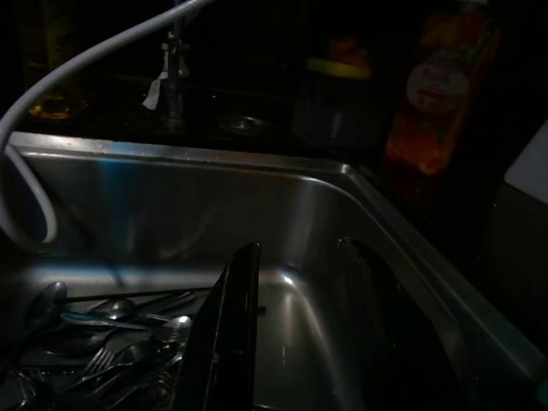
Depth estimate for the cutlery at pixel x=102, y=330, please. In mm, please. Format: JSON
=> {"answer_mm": 450}
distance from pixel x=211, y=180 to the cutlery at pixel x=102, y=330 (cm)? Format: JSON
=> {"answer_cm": 24.5}
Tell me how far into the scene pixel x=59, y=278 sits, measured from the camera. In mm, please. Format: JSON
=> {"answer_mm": 486}
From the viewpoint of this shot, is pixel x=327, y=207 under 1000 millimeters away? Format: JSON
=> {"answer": true}
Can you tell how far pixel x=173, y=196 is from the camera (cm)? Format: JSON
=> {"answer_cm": 49.0}
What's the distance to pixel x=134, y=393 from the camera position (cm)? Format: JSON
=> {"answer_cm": 39.2}
